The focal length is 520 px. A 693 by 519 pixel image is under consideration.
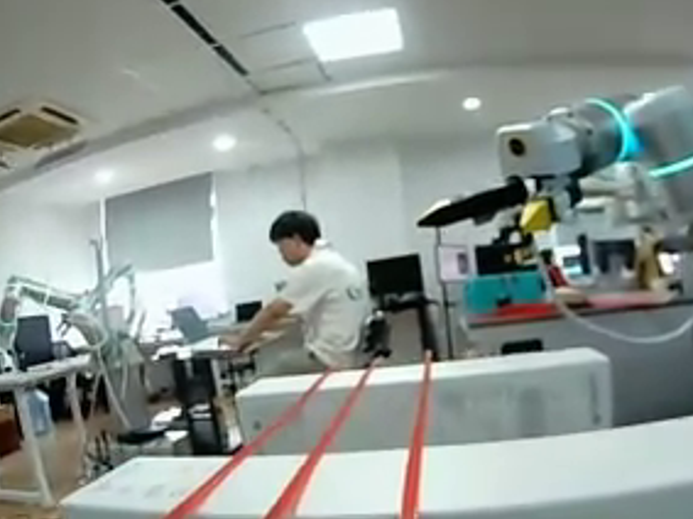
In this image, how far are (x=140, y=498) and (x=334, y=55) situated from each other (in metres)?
3.619

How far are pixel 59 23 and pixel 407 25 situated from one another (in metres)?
2.170

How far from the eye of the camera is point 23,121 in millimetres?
3349

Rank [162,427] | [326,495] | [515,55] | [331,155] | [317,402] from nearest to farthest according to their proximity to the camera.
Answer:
1. [326,495]
2. [317,402]
3. [162,427]
4. [515,55]
5. [331,155]

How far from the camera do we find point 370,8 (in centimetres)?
294.8

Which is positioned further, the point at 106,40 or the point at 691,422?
the point at 106,40

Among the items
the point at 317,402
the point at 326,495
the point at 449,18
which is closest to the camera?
the point at 326,495

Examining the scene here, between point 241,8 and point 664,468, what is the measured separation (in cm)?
311.3

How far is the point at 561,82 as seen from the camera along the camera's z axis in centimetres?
397.7

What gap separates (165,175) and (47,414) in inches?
110.69

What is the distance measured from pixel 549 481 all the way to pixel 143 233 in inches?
249.06

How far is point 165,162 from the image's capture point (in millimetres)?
5088

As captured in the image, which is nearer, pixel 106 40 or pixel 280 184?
pixel 106 40

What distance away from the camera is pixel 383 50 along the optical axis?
3458mm

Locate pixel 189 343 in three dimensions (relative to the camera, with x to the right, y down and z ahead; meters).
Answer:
(-0.784, 0.399, 2.472)

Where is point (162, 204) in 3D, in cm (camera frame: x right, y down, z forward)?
(-217.8, -68.7, 587.2)

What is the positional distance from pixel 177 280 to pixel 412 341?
9.175ft

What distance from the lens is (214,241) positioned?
5682mm

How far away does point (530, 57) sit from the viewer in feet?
12.391

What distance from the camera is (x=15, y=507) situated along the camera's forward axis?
2330 mm

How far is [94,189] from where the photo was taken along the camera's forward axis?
541.5cm

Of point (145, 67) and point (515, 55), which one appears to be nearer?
point (145, 67)

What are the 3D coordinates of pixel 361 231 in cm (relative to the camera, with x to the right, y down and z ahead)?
(14.7, -28.9, 532.4)
